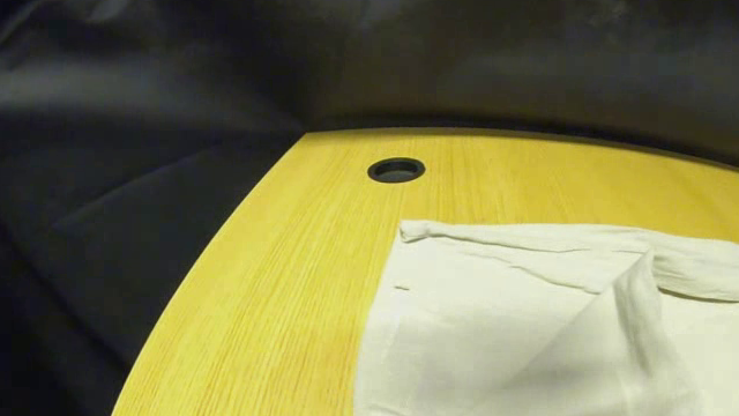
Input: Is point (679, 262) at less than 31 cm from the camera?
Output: yes
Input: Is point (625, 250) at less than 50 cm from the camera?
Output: yes
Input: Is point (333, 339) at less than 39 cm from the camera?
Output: yes
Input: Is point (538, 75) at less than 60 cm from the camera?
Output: yes
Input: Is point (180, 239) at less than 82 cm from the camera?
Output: yes
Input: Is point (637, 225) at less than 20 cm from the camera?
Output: no
